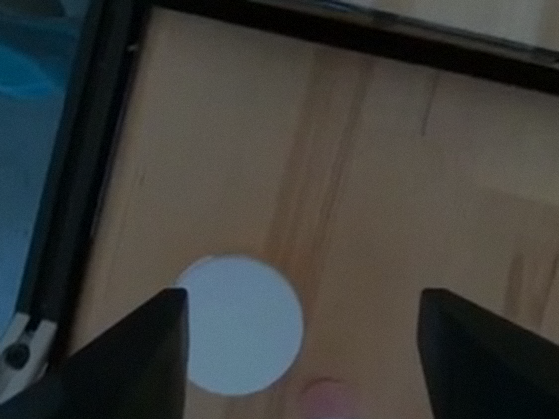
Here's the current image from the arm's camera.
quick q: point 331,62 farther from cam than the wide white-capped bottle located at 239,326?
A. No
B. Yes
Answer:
B. Yes
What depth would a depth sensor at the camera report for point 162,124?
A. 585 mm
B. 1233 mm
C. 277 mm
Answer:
C. 277 mm
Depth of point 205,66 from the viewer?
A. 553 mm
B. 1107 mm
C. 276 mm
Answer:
C. 276 mm
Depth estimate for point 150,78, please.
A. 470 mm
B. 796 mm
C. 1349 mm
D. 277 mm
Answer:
D. 277 mm
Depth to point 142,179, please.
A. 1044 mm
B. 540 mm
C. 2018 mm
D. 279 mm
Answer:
D. 279 mm
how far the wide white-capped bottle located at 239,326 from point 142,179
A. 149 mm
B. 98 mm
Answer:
B. 98 mm
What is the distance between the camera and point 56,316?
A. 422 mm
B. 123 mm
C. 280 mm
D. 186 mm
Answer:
C. 280 mm
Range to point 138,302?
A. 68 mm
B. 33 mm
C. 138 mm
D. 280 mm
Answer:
D. 280 mm
